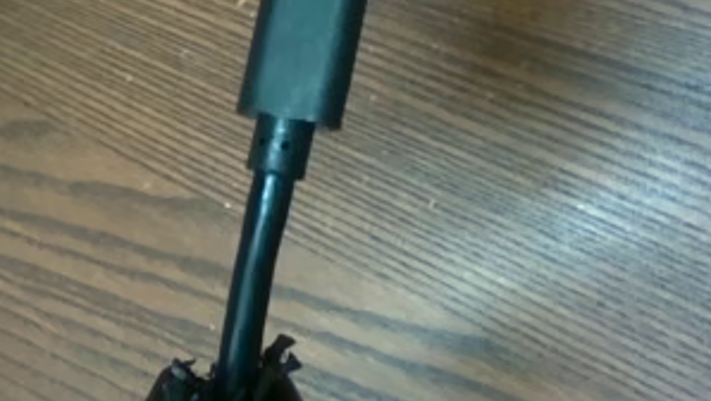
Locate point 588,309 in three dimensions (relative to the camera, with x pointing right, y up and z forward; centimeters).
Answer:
(6.5, -3.0, 23.5)

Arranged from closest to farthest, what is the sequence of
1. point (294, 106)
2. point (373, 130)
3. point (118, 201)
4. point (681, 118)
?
point (294, 106) < point (681, 118) < point (373, 130) < point (118, 201)

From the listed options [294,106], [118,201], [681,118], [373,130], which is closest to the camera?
[294,106]

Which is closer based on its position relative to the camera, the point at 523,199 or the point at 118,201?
the point at 523,199

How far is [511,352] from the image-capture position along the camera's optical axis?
0.783 ft

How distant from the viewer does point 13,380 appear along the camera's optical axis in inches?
10.99

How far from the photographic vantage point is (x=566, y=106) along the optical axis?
0.242 m

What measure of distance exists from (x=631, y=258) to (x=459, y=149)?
5.7cm

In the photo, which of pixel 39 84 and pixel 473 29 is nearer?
pixel 473 29

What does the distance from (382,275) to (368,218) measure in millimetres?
19

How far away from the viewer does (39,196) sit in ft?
0.936

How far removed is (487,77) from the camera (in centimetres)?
24.9

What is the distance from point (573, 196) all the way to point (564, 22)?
54 mm

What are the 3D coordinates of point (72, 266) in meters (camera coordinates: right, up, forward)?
(-0.104, -0.025, 0.278)

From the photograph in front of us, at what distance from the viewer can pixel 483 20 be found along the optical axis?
25.1 cm

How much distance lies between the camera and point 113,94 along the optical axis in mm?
282

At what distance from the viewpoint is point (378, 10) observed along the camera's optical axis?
10.24 inches

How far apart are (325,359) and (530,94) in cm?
10.4

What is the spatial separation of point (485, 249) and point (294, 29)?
0.545 feet

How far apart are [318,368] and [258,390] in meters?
0.171

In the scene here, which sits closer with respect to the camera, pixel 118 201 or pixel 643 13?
pixel 643 13

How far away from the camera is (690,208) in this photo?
232 mm

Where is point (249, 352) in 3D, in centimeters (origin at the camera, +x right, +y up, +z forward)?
(-1.2, -1.7, 8.8)
